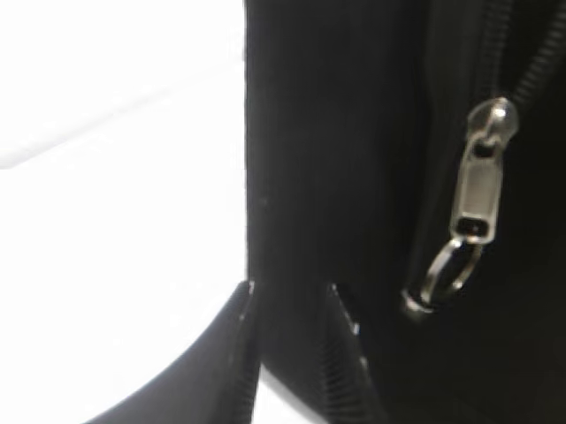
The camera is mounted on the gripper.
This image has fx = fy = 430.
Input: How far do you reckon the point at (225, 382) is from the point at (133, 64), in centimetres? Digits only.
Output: 39.9
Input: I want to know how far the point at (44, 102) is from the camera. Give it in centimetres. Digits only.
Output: 37.3
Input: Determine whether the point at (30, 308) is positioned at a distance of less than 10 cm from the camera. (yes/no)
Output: no
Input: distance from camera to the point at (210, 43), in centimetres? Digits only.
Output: 46.8
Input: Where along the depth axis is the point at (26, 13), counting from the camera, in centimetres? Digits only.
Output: 33.8
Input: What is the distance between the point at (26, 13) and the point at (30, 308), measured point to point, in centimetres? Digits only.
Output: 23.7
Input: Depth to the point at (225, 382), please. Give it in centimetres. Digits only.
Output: 7.3
